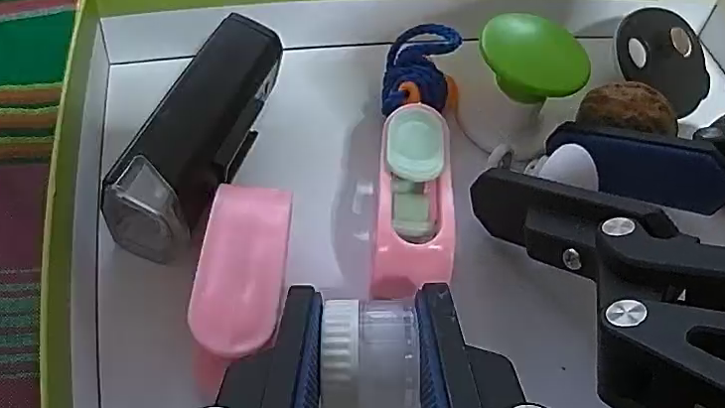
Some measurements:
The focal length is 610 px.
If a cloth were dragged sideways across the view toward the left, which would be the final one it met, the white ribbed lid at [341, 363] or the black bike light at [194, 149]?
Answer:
The black bike light.
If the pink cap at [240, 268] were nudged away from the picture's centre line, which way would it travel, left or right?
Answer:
Left.
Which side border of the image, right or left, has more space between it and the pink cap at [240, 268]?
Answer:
Right.
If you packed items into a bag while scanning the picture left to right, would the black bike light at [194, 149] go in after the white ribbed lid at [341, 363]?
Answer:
No.
